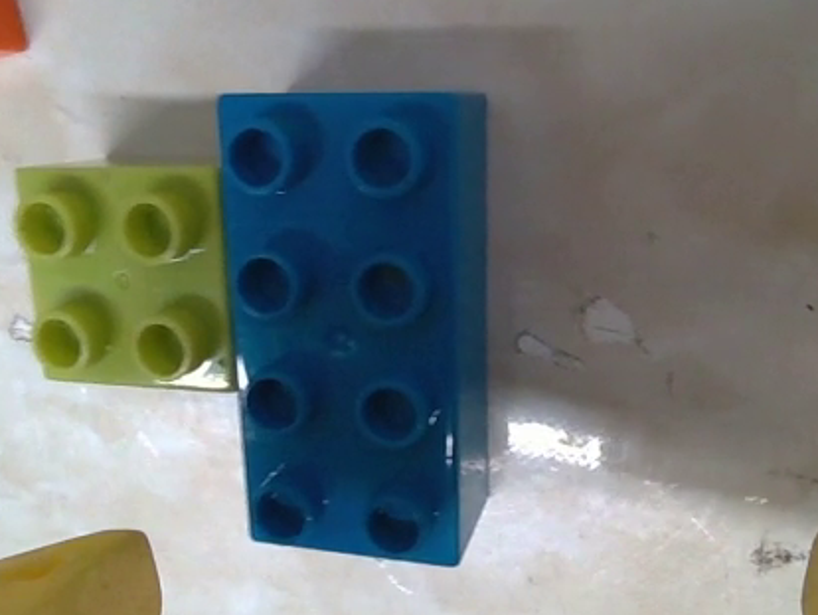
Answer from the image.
(1) how far to the blue lego located at x=362, y=317 from gripper tips in each direction
Solution: 1.5 centimeters to the left, 2.4 centimeters up and 1.9 centimeters forward from the fingertips.
(2) Along the gripper's forward direction, how far do the fingertips have left to the small lime green lego located at x=125, y=277?
Solution: Approx. 2.8 centimeters.
(3) In the eye-in-hand camera, how far vertically is the small lime green lego located at x=125, y=277 from the gripper's approach line?
Solution: Estimate: 2.6 centimeters up.
(4) Which way to the small lime green lego located at x=125, y=277 from the tool tip, left or right?
Solution: left
